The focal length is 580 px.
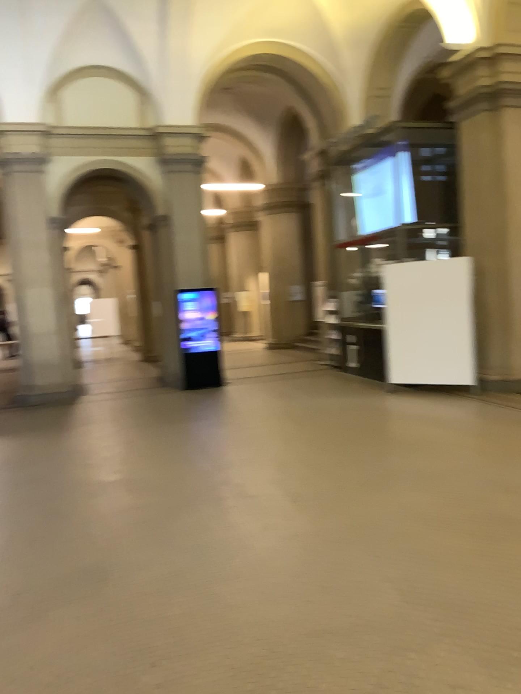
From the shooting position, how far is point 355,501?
4262 mm

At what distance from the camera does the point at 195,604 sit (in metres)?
3.01

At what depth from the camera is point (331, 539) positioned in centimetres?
367

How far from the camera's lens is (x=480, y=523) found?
12.4 feet

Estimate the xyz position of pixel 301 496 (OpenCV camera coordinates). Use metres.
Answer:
(0.32, 1.20, 4.45)

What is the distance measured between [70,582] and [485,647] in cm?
224

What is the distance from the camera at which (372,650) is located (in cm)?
254

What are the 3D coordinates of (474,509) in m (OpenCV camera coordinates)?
(1.48, 1.17, 4.00)

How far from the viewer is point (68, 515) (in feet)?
14.5

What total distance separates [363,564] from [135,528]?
1.65 m

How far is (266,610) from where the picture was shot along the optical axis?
9.56 ft

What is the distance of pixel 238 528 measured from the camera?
12.9 feet

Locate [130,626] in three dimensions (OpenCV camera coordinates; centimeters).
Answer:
(-64, 142, 287)

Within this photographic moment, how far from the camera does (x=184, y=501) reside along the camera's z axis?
453 centimetres
